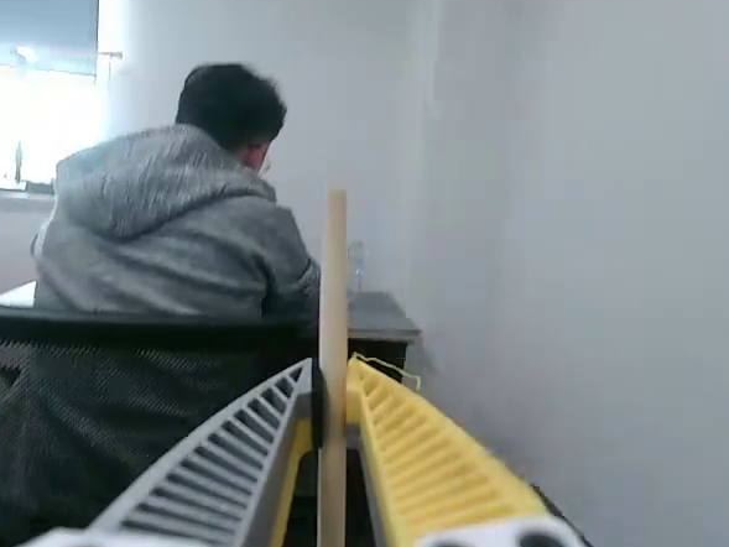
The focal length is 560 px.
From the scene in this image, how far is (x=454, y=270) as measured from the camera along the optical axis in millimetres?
1581

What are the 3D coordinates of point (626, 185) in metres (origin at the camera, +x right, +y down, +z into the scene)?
(0.440, -0.149, 0.958)

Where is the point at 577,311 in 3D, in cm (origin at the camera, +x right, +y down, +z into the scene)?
(39.8, 7.1, 106.6)

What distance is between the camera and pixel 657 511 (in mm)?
874

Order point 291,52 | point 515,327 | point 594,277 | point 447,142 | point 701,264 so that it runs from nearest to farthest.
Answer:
1. point 701,264
2. point 594,277
3. point 515,327
4. point 447,142
5. point 291,52

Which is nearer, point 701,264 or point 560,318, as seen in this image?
point 701,264

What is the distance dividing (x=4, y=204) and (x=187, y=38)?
1052 mm

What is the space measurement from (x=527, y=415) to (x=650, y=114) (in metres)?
0.643

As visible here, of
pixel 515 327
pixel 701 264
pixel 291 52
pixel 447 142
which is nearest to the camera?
pixel 701 264

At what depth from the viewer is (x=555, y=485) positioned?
112.3 cm

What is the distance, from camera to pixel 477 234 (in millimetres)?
1458

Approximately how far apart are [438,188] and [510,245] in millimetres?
467

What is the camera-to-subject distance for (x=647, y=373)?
897 millimetres

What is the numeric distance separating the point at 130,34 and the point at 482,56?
1470mm

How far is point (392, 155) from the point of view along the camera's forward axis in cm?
224.9

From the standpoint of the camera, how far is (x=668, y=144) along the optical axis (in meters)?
0.875

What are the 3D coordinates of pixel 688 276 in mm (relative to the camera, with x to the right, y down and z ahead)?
(468, 4, 827)

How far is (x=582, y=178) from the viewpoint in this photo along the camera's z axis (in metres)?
1.068

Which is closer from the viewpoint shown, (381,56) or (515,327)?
(515,327)

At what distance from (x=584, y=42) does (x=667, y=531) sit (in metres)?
0.855

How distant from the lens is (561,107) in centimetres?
114.0

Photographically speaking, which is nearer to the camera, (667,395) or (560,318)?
(667,395)

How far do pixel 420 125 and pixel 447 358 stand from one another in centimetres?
78.8
